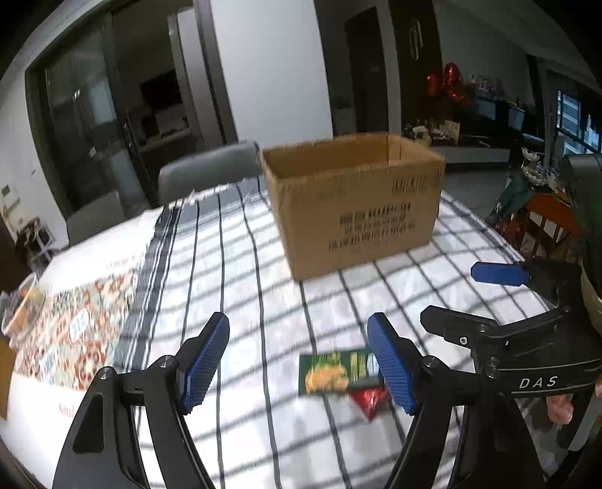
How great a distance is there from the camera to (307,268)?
0.307 meters

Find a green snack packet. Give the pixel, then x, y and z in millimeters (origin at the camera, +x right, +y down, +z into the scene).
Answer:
(335,372), at (36, 114, 203)

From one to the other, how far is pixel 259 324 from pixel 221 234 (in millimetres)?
243

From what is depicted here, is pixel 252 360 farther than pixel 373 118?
No

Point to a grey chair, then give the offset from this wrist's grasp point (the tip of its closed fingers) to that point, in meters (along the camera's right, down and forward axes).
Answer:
(207,169), offset (-0.295, -0.315, 0.544)

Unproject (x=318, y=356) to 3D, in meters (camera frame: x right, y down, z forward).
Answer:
(0.021, 0.105, 0.226)

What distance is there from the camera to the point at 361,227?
0.282 m

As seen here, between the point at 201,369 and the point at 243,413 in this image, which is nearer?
the point at 201,369

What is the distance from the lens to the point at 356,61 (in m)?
2.335

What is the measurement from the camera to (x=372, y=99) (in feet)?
8.047

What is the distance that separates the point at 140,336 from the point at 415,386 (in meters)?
0.368

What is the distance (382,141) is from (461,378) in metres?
0.398

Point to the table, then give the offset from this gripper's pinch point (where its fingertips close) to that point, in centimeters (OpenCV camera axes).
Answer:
(245, 263), offset (-8.7, -2.2, 24.4)

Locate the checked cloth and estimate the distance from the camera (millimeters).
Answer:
(226,233), 455 millimeters

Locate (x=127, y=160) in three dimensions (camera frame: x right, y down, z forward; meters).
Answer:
(-1.193, -0.670, 1.185)

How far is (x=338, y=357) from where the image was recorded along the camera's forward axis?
0.707 ft

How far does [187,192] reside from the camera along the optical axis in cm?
67.5

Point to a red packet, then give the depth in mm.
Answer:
[371,403], 176 mm

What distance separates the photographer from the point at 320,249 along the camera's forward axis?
0.953 ft

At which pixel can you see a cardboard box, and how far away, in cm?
(354, 203), 25.6 cm

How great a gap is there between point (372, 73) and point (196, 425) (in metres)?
3.384

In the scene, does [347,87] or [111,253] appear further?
[347,87]

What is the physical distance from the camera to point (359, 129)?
10.247ft
